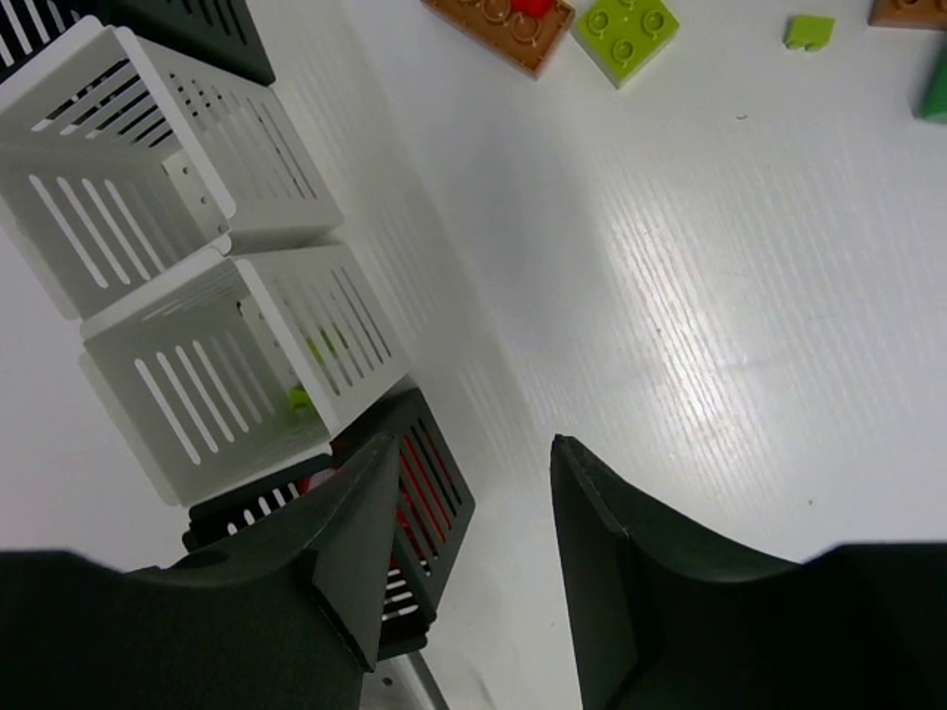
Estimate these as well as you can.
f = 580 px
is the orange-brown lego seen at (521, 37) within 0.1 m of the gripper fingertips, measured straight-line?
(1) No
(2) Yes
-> 1
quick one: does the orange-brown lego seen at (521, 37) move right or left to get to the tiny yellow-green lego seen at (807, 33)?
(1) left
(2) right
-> 2
